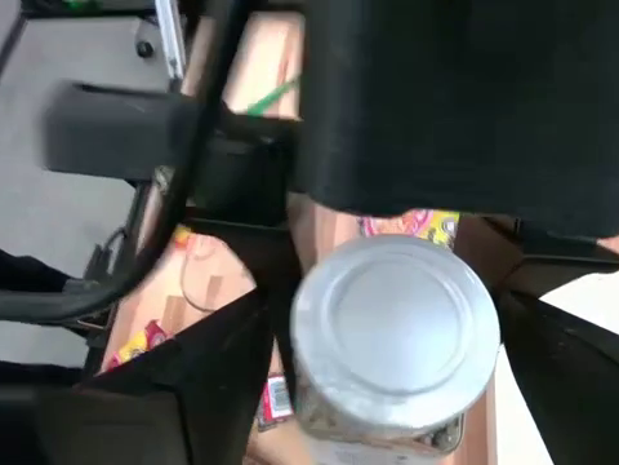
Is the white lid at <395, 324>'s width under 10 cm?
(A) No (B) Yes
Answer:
(B)
